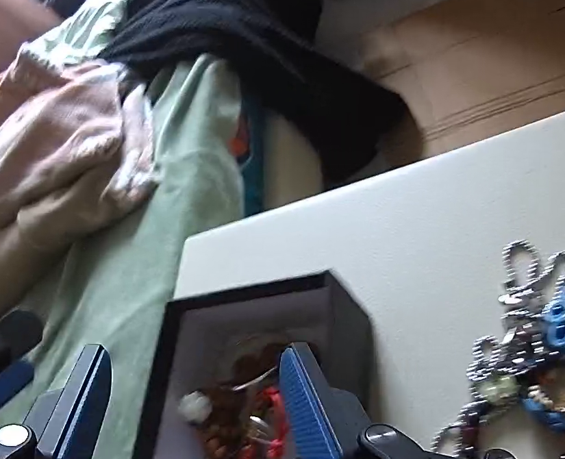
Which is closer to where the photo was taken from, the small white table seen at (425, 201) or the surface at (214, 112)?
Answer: the small white table seen at (425, 201)
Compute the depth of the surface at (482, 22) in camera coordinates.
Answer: around 89.5 centimetres
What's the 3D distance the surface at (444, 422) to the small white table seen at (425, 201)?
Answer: around 12.4 centimetres
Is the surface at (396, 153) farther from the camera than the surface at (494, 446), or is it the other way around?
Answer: the surface at (396, 153)
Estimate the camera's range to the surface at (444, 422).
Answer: around 17.2 centimetres
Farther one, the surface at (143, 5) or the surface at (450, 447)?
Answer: the surface at (143, 5)
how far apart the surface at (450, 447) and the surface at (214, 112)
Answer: around 44.6 centimetres
